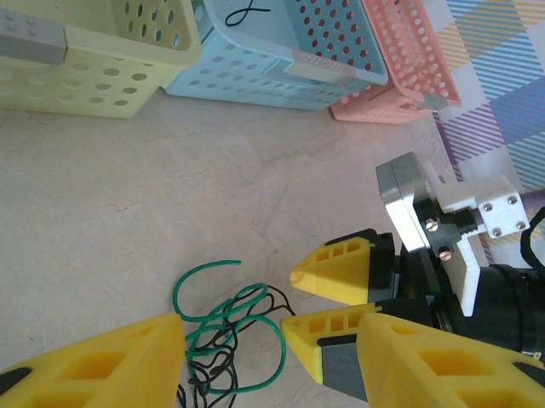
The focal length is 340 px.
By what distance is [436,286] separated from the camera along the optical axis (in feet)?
0.60

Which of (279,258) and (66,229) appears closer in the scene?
(66,229)

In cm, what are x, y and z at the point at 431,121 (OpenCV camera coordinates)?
(29.8, -15.3, 60.6)

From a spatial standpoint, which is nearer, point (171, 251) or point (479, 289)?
point (479, 289)

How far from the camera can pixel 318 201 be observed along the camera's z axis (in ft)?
1.09

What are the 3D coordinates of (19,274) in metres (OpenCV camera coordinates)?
(-0.125, 0.035, 0.166)

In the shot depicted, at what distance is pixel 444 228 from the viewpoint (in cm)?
15.5

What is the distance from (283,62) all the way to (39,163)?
0.538 ft

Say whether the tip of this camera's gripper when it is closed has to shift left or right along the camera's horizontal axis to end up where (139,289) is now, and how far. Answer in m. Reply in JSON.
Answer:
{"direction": "left", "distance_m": 0.078}

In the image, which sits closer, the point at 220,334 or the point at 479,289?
the point at 479,289

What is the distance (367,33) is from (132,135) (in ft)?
0.82

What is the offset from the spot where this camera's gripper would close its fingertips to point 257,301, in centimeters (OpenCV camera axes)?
(-0.8, 3.5, 15.2)

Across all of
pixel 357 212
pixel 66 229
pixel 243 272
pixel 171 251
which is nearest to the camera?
pixel 66 229

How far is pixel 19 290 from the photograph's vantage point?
16.4 centimetres

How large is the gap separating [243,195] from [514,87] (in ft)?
1.95

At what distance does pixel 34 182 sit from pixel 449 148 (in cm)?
71.2

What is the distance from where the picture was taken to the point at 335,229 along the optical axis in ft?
1.11

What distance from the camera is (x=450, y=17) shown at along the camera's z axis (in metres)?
0.65

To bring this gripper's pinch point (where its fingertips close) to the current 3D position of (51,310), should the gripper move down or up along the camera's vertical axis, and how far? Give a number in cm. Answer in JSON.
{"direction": "down", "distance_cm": 1.9}

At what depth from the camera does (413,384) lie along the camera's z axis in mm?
60

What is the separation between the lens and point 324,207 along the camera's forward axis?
336mm

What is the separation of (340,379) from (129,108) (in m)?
0.20

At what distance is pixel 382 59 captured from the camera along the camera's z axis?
32.8 centimetres

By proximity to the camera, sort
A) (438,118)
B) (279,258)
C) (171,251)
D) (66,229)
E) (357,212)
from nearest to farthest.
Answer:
(66,229) → (171,251) → (279,258) → (357,212) → (438,118)

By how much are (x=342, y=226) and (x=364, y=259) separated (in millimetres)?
120

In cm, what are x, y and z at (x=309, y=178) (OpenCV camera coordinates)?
(4.2, -2.7, 33.4)

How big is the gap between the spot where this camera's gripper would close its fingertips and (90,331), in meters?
0.13
